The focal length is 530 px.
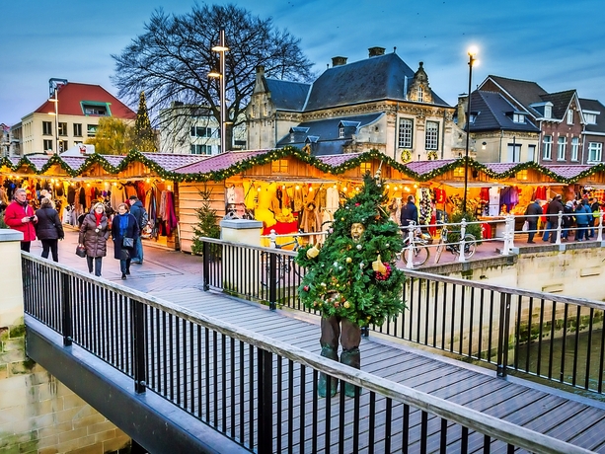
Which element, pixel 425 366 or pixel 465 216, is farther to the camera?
pixel 465 216

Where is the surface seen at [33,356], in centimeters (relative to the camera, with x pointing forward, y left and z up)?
(708, 360, -173)

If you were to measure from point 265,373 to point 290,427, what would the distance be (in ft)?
1.29

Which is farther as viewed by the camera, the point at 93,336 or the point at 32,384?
the point at 32,384

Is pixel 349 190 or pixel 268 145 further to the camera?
pixel 268 145

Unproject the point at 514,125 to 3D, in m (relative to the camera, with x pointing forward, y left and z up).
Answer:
(43.84, -17.28, 8.24)

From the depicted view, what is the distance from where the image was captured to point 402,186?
63.5 feet

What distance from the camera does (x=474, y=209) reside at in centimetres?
2128

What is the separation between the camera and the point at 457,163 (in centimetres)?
1923

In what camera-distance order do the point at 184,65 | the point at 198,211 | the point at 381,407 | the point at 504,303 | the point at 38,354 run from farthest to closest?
1. the point at 184,65
2. the point at 198,211
3. the point at 38,354
4. the point at 504,303
5. the point at 381,407

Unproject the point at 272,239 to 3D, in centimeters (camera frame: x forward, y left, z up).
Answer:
(1000, 56, -23)

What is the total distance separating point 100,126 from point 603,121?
4553cm

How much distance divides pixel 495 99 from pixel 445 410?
157ft

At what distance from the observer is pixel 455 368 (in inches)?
227

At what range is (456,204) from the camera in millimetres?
20890

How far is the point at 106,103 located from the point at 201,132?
25011mm

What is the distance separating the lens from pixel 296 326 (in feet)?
24.1

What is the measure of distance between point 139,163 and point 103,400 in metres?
12.4

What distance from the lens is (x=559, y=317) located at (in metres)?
16.3

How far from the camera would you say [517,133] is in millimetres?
43816

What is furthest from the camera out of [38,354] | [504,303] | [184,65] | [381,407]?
[184,65]

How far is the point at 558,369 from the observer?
13.5 m

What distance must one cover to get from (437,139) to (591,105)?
1930 cm
